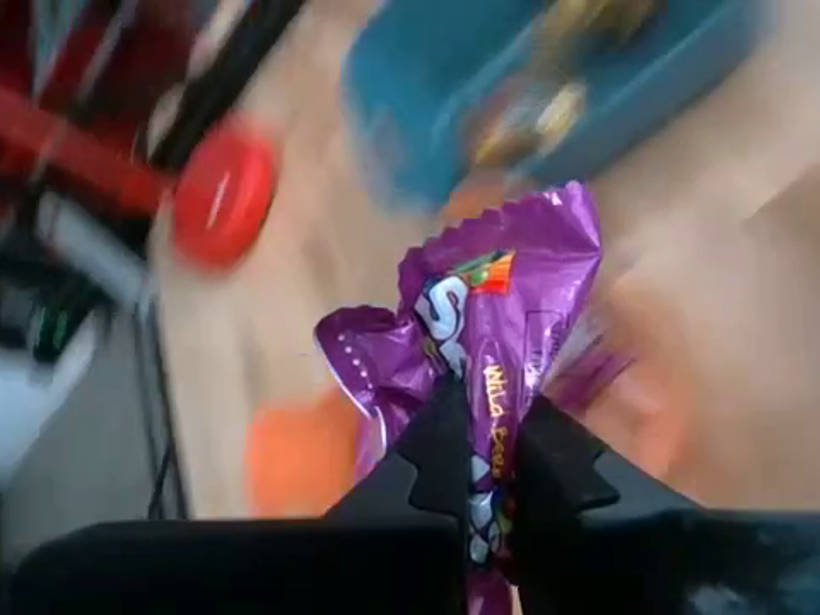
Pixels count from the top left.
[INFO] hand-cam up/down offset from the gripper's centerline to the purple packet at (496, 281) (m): up 0.026
